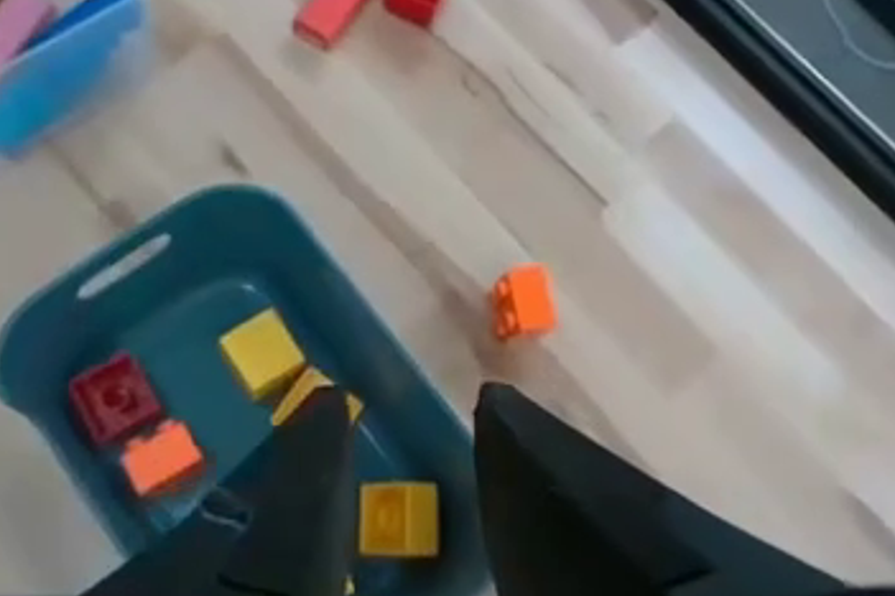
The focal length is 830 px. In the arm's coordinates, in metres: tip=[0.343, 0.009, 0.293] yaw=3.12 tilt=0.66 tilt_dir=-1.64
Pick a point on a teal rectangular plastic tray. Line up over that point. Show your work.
Teal rectangular plastic tray: pixel (220, 258)
Where the gripper would land: (346, 514)
Gap right in the picture ≈ -0.065 m
Gap up in the picture ≈ 0.121 m
Picture right, in the arm's axes = (cos(yaw), sin(yaw)) = (cos(3.12), sin(3.12)) = (-1.000, 0.022)
Picture up, in the arm's axes = (-sin(yaw), cos(yaw)) = (-0.022, -1.000)
Move = gap right · picture right + gap up · picture up = -0.065 · (-1.000, 0.022) + 0.121 · (-0.022, -1.000) = (0.062, -0.122) m
New position = tip + move = (0.343, 0.009) + (0.062, -0.122) = (0.405, -0.113) m
Distance to move = √(0.062² + (-0.122)²) = 0.137 m
Lined up before the move (within 0.02 m)? 0.137 ≥ 0.02, so no
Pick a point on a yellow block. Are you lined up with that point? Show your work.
Yellow block: pixel (396, 505)
Where the gripper would land: (346, 514)
Gap right in the picture ≈ 0.022 m
Gap up in the picture ≈ 0.002 m
Picture right, in the arm's axes = (cos(yaw), sin(yaw)) = (cos(3.12), sin(3.12)) = (-1.000, 0.022)
Picture up, in the arm's axes = (-sin(yaw), cos(yaw)) = (-0.022, -1.000)
Move = gap right · picture right + gap up · picture up = 0.022 · (-1.000, 0.022) + 0.002 · (-0.022, -1.000) = (-0.022, -0.002) m
New position = tip + move = (0.343, 0.009) + (-0.022, -0.002) = (0.321, 0.007) m
Distance to move = √((-0.022)² + (-0.002)²) = 0.022 m
Lined up (within 0.02 m)? 0.022 ≥ 0.02, so no
